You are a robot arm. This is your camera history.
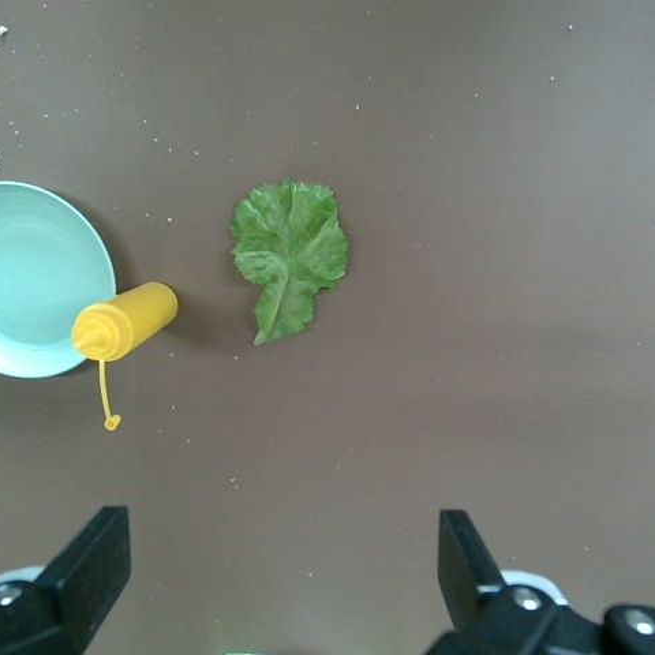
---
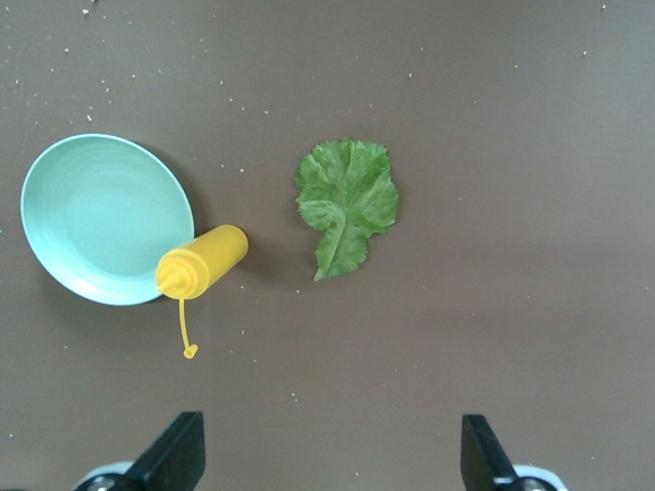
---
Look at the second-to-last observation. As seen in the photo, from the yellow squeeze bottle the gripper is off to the right.
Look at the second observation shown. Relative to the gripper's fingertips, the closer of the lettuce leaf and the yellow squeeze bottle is the yellow squeeze bottle.
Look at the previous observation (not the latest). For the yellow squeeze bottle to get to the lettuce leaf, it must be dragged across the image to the right.
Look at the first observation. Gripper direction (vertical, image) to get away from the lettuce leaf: down.
